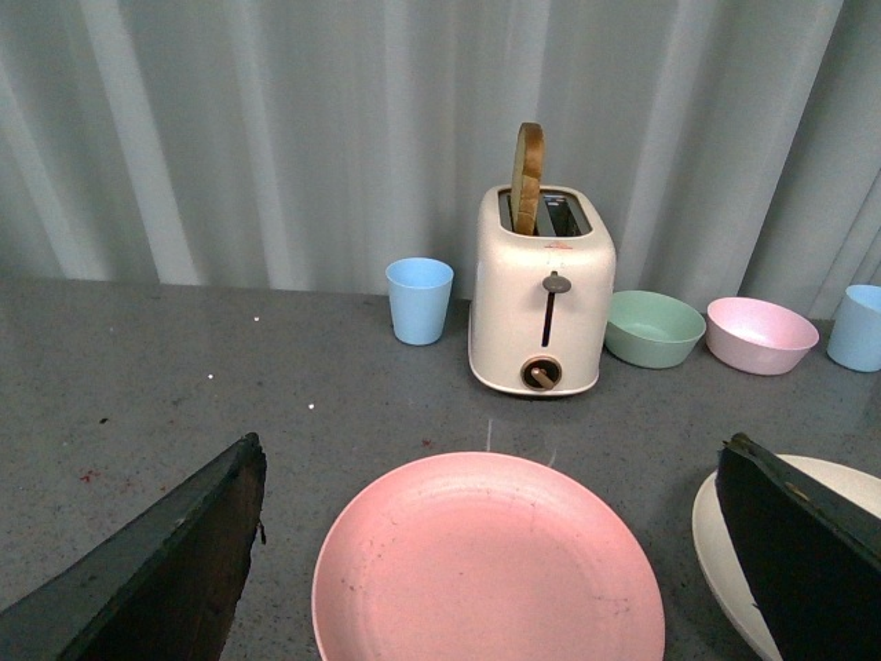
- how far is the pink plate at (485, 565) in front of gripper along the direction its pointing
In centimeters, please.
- about 18.8 centimeters
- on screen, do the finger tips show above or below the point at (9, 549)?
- above
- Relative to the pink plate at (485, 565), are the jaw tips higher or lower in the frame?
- higher
